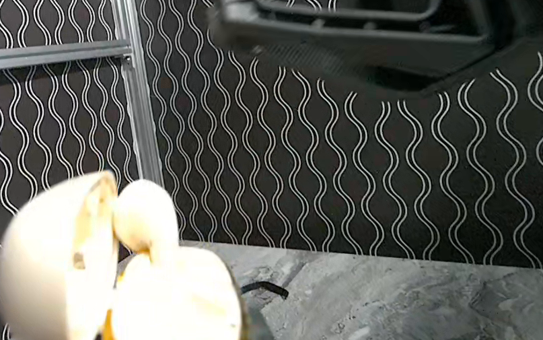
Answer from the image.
Question: For the log: distance between point [243, 163] and point [366, 35] in millimeters? No need to be exact.
Answer: 797

Question: How far is point [196, 213] located from point [522, 245] in millimeters? No need to be exact.
Answer: 585

Question: From the camera's point of view, how much farther is point [192, 172] than point [542, 139] in millimeters? No need to be exact.
Answer: 292

Question: Estimate the distance between the camera and point [366, 35]. Measure in millimeters. No need to be exact.
Answer: 140

Question: Identify whichever of point [196, 213] and point [522, 245] lies farther from the camera.
Answer: point [196, 213]

Question: How far is point [518, 243] from point [192, 172] in millimeters? No need to be exact.
Answer: 581

Question: Could you check which is nearer to the camera, point [518, 243] or point [243, 163]?
Answer: point [518, 243]

